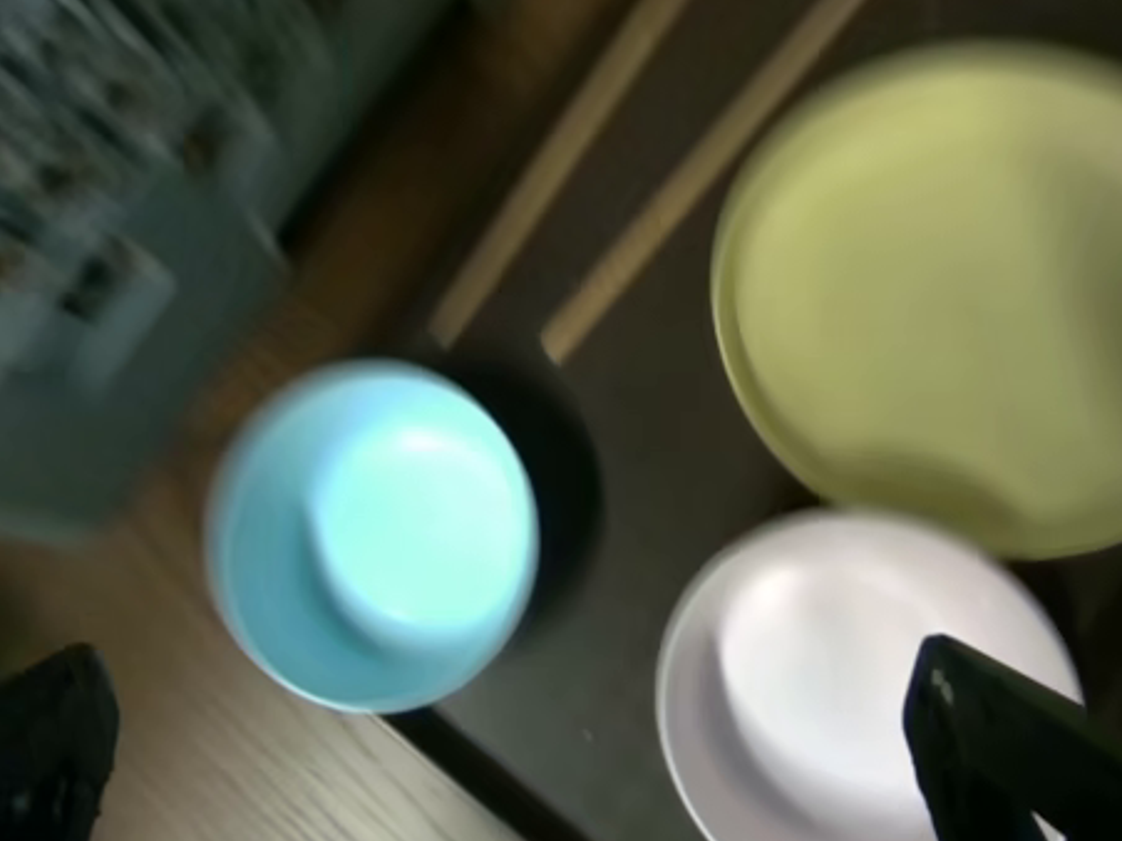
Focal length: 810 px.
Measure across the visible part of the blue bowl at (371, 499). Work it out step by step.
Actual size ≈ 12.2 cm
Edge pixels: (253, 657), (490, 420)
Size in the image = √((490 − 253)² + (657 − 420)²) = 335 px
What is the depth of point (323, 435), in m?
0.322
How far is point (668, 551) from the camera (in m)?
0.309
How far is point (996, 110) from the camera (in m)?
0.307
